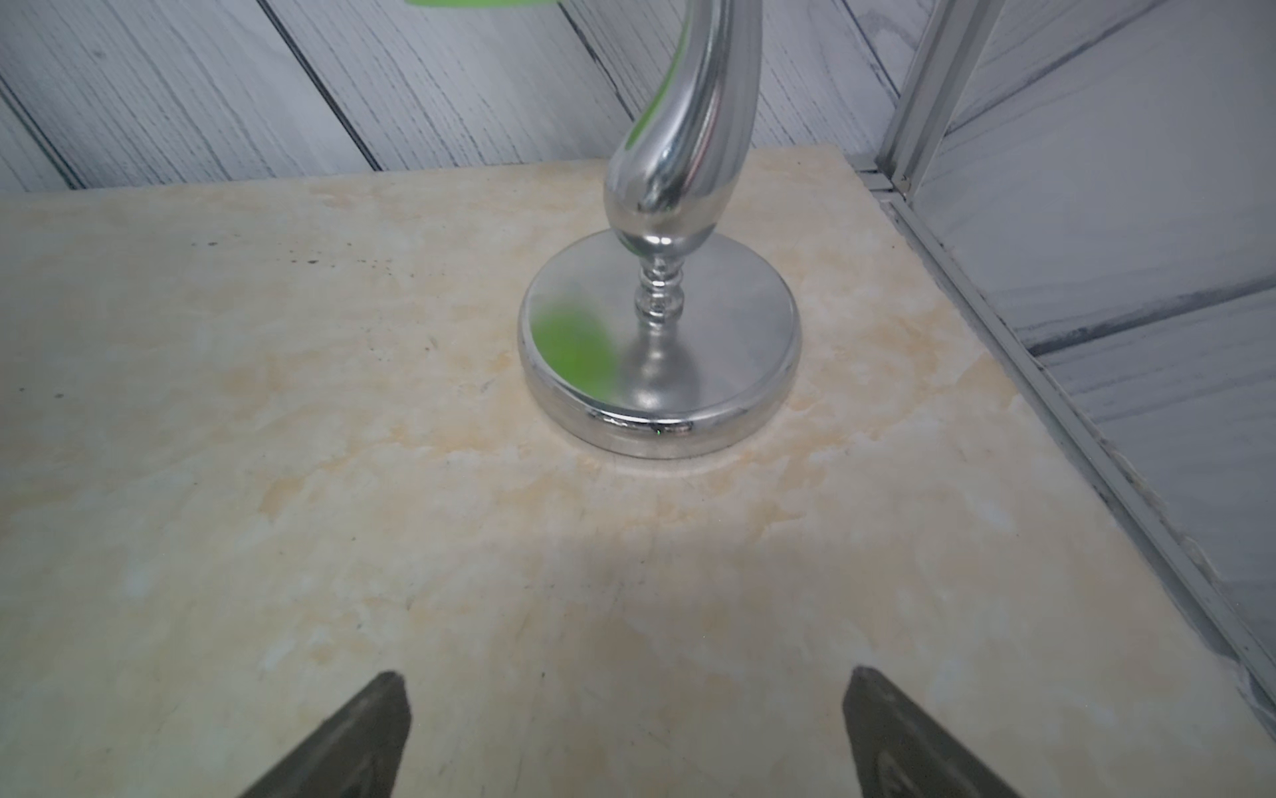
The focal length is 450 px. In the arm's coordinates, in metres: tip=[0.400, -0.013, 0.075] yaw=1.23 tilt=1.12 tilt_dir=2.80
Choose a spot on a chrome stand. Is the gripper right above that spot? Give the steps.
Chrome stand: at (658, 320)
Going straight down, the gripper lands at: (633, 717)
Gap right in the picture ≈ 0.012 m
Gap up in the picture ≈ 0.143 m
Picture right, in the arm's axes = (cos(yaw), sin(yaw)) = (cos(1.23), sin(1.23)) = (0.334, 0.942)
Picture up, in the arm's axes = (-sin(yaw), cos(yaw)) = (-0.942, 0.334)
Move = gap right × picture right + gap up × picture up = 0.012 × (0.334, 0.942) + 0.143 × (-0.942, 0.334) = (-0.131, 0.059) m
Target = tip + move = (0.400, -0.013) + (-0.131, 0.059) = (0.269, 0.046) m
Length of the move = √((-0.131)² + 0.059²) = 0.144 m
Lined up (within 0.02 m)? 0.144 ≥ 0.02, so no
